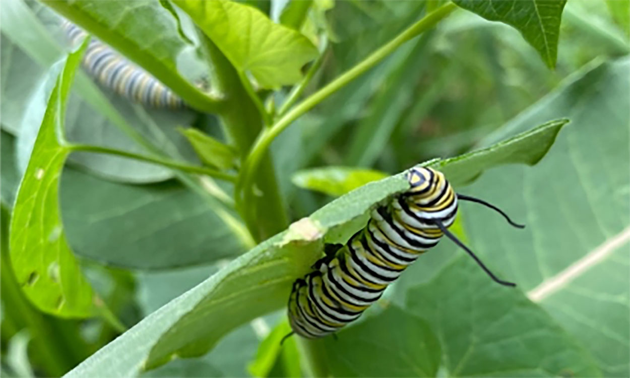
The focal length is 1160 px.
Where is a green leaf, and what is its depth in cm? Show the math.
Location: (45, 222)
Opposite edges: (47, 311), (70, 54)
Size in the image = √((70 − 47)² + (311 − 54)²) = 258 px
True size ≈ 5.0 cm
Distance = focal length × true size / size in the image = 1160 × 5.0 / 258 = 22.5 cm
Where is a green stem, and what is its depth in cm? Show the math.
Location: (155, 161)
Opposite edges: (67, 145), (235, 178)
Size in the image = √((235 − 67)² + (178 − 145)²) = 171 px
True size ≈ 3.4 cm
Distance = focal length × true size / size in the image = 1160 × 3.4 / 171 = 23.1 cm
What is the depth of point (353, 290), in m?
0.21
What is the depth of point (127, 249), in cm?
29.8
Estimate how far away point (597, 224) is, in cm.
28.3
